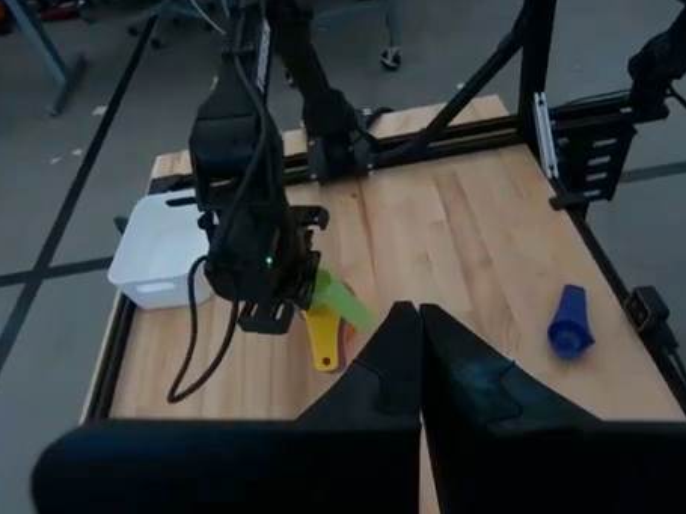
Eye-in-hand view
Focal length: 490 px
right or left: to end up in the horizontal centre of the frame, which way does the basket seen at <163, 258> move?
Right.
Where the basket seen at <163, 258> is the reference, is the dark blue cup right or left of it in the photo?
Right.
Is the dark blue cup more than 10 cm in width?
No.
